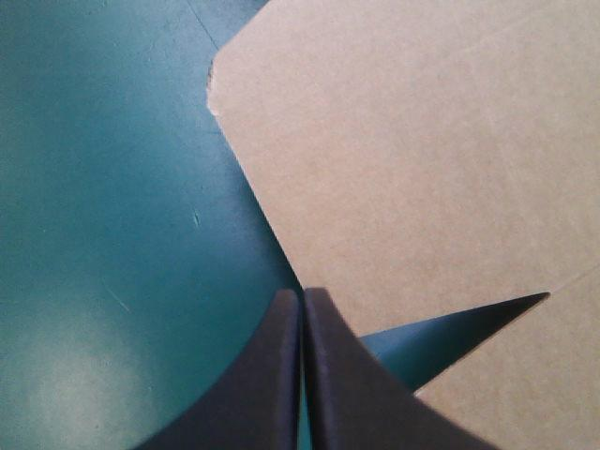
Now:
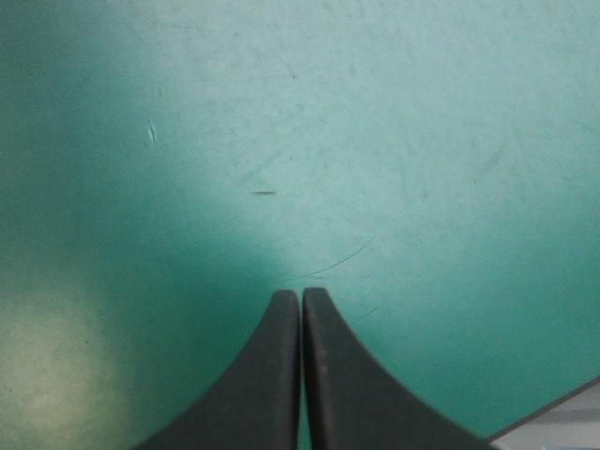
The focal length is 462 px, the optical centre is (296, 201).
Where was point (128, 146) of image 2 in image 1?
[179, 230]
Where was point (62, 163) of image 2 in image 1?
[129, 247]
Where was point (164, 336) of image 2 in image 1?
[211, 382]
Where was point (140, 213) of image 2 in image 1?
[189, 283]
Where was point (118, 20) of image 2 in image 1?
[168, 131]
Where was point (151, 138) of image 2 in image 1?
[196, 223]
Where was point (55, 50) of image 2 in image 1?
[121, 158]
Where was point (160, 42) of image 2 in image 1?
[200, 147]
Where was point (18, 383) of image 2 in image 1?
[100, 423]
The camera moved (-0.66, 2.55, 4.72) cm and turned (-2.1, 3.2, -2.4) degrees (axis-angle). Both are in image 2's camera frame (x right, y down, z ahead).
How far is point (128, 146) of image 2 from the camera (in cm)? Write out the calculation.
Same point in image 1: (179, 230)
Lens distortion: small
Corrected for the turn = (179, 230) rotated by (2.1, -3.2, 2.4) degrees = (151, 208)
Parallax in y = 208 - 146 = 62 px
Pixels from centre = 208 - 201 = 7 px
Depth = (focal length * move down - pixels from centre * move ahead) / parallax = (462 * 2.55 - 7 * 4.72) / 62 = (1178.1 - 33.04) / 62 = 1145.06 / 62 = 18.5 cm
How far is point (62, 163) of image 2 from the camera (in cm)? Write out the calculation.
Same point in image 1: (129, 247)
Lens distortion: small
Corrected for the turn = (129, 247) rotated by (2.1, -3.2, 2.4) degrees = (98, 223)
Parallax in y = 223 - 163 = 60 px
Pixels from centre = 223 - 201 = 22 px
Depth = (focal length * move down - pixels from centre * move ahead) / parallax = (462 * 2.55 - 22 * 4.72) / 60 = (1178.1 - 103.84) / 60 = 1074.26 / 60 = 17.9 cm
